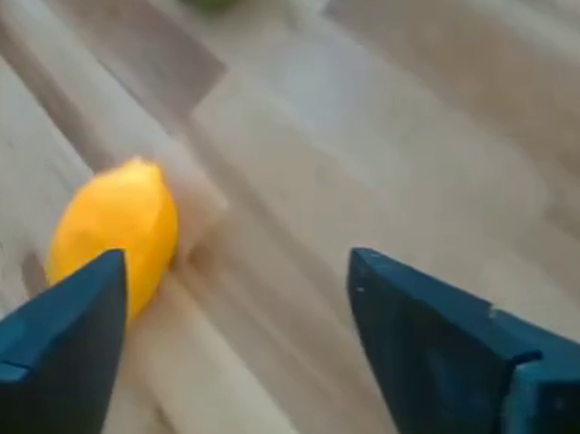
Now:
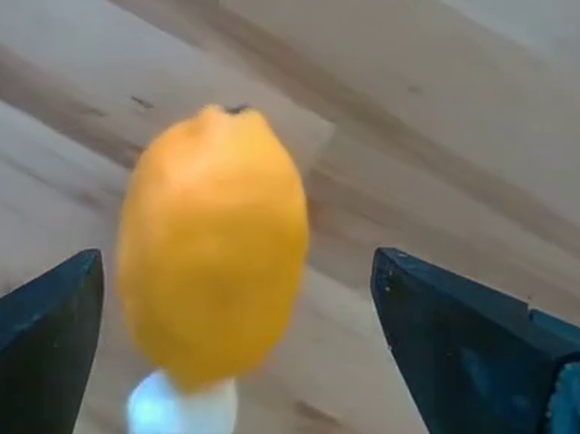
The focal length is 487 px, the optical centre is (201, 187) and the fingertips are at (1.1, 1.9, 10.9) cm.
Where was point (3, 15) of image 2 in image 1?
[88, 100]
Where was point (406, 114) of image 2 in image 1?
[275, 205]
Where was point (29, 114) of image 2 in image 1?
[80, 156]
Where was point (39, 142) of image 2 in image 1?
[80, 174]
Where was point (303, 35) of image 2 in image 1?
[228, 142]
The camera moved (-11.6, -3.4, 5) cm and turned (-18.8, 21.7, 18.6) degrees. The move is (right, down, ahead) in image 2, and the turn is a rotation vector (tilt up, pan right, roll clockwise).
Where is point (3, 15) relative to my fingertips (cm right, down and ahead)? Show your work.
Same point in image 1: (88, 100)
Lens distortion: small
Without the rotation = (88, 100) rotated by (18.8, -21.7, -18.6) degrees = (-230, -26)
Disparity in x = -230 - 3 = -233 px
Pixels from centre = -230 - 201 = -431 px
Depth = (focal length * move right - pixels from centre * move ahead) / disparity = (487 * (-11.6) - (-431) * 5) / (-233) = (-5649.2 - (-2155)) / (-233) = -3494.2 / (-233) = 15.0 cm
Right of the camera = (x - centre x) * depth / focal length = (3 - 201) * 15.0 / 487 = -6.1 cm
Down from the camera = (y - centre y) * depth / focal length = (15 - 187) * 15.0 / 487 = -5.3 cm
From the fingertips = (right, down, depth) - fingertips = (-6.1, -5.3, 15.0) - (1.1, 1.9, 10.9) = (-7.2, -7.2, 4.1) cm
Would closing now pinch that exact spot? no
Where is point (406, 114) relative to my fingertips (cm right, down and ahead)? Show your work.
Same point in image 1: (275, 205)
Lens distortion: small
Without the rotation = (275, 205) rotated by (18.8, -21.7, -18.6) degrees = (63, 46)
Disparity in x = 63 - 406 = -343 px
Pixels from centre = 63 - 201 = -138 px
Depth = (focal length * move right - pixels from centre * move ahead) / disparity = (487 * (-11.6) - (-138) * 5) / (-343) = (-5649.2 - (-690)) / (-343) = -4959.2 / (-343) = 14.5 cm
Right of the camera = (x - centre x) * depth / focal length = (406 - 201) * 14.5 / 487 = 6.1 cm
Down from the camera = (y - centre y) * depth / focal length = (114 - 187) * 14.5 / 487 = -2.2 cm
From the fingertips = (right, down, depth) - fingertips = (6.1, -2.2, 14.5) - (1.1, 1.9, 10.9) = (5.0, -4.1, 3.6) cm
Would closing now pinch that exact spot? no
